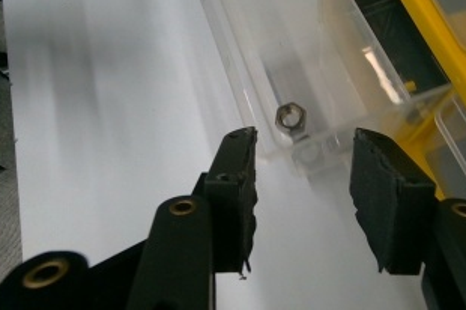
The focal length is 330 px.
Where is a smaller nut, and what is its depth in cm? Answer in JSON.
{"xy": [290, 112], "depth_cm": 25.9}
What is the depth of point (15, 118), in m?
0.299
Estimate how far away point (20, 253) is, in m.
0.344
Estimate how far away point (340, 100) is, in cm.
26.5
